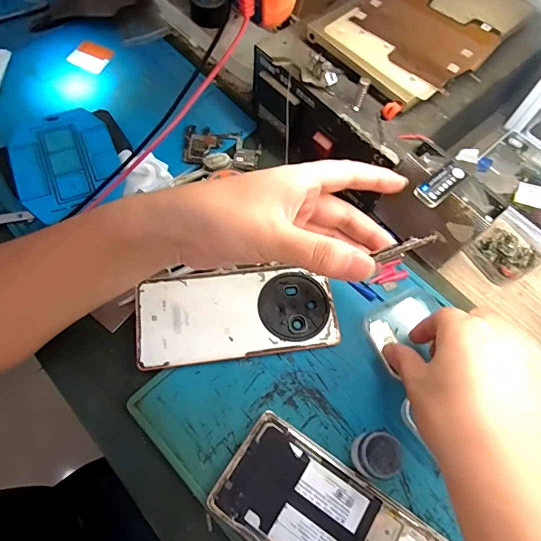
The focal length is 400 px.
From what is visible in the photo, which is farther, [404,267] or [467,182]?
[404,267]

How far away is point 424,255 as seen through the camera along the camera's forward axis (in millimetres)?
348

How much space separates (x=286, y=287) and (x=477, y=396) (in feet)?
0.558

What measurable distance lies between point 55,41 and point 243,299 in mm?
378

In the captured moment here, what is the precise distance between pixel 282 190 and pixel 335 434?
18.7 centimetres

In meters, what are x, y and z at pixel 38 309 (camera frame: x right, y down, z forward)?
(-0.153, 0.025, 0.263)

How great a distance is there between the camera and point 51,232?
25.3 centimetres

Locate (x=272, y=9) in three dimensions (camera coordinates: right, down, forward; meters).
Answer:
(0.001, -0.174, 0.267)

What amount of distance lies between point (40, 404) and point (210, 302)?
37.94 inches

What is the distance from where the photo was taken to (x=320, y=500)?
0.273m

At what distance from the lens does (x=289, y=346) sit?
32.3cm

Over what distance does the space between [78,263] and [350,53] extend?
0.261m

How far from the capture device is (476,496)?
0.190 meters

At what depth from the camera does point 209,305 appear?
0.329 m

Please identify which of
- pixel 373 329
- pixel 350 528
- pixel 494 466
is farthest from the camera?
pixel 373 329

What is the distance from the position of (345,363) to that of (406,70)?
23.9cm

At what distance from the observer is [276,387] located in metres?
0.311

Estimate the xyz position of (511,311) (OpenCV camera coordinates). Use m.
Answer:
(0.215, 0.036, 0.357)

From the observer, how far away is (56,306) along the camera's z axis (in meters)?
0.266

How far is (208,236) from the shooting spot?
0.743ft

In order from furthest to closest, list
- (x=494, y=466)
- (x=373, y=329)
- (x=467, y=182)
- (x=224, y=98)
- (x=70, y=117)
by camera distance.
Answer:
(x=224, y=98) → (x=70, y=117) → (x=373, y=329) → (x=467, y=182) → (x=494, y=466)

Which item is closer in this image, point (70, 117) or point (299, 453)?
point (299, 453)

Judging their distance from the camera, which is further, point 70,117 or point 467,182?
point 70,117
